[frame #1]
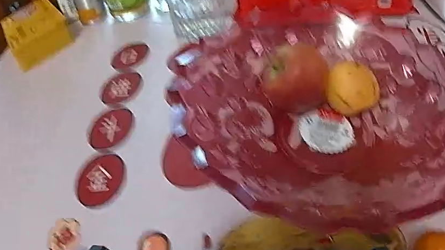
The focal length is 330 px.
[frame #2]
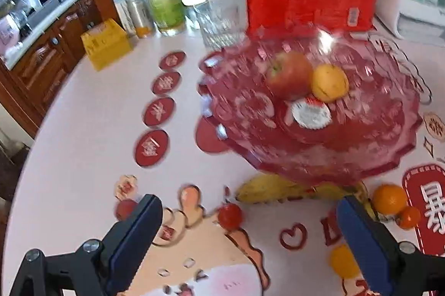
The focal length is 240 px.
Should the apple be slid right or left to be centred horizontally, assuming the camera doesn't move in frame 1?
left

